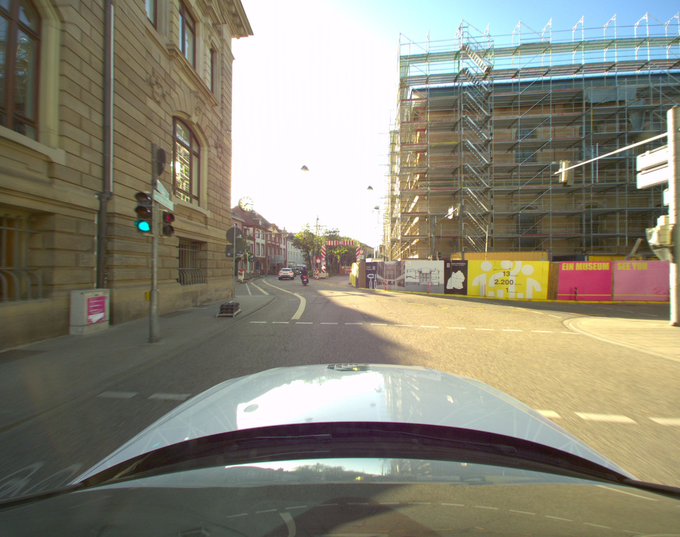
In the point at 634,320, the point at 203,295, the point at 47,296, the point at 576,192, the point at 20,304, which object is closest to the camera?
the point at 20,304

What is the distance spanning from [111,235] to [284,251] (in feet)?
224

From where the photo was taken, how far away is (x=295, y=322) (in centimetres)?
729

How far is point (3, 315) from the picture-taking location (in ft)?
15.1

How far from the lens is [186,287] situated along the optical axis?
31.7 ft

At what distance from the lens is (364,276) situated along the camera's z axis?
1961 cm

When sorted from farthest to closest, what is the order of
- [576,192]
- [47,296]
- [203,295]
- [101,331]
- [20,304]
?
1. [576,192]
2. [203,295]
3. [101,331]
4. [47,296]
5. [20,304]

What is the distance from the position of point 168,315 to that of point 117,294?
181 cm

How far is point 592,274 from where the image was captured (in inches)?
500

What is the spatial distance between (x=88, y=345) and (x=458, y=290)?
49.2ft

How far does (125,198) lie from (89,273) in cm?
226

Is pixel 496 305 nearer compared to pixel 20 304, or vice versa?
pixel 20 304

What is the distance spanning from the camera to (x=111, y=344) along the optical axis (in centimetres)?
516

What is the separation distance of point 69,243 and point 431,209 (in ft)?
77.9

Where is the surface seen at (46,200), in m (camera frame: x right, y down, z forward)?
(-6.25, -1.37, 5.33)

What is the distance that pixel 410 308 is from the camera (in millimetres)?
9829

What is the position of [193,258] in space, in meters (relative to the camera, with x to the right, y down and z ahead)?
(-6.66, -0.35, 11.16)

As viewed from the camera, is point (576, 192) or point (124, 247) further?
point (576, 192)

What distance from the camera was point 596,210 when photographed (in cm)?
2125

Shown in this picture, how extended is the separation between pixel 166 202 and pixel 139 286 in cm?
337

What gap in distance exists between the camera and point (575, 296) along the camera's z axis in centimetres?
1280

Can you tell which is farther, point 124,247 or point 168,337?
point 124,247

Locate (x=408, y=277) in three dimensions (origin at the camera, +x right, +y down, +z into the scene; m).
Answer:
(4.12, 0.67, 16.47)
